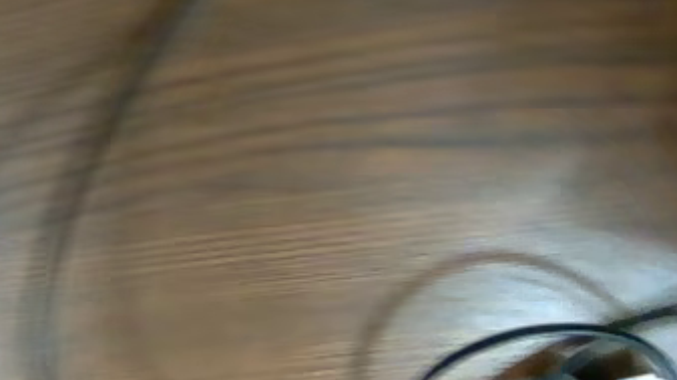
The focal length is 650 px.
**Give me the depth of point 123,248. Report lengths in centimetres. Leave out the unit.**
18.2

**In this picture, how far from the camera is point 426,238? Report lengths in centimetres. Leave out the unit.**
19.7

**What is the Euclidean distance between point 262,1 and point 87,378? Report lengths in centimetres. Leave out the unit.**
12.8

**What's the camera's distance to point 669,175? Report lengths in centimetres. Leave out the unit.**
20.2

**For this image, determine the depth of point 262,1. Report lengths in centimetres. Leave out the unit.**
16.3

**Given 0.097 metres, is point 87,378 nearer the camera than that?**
no

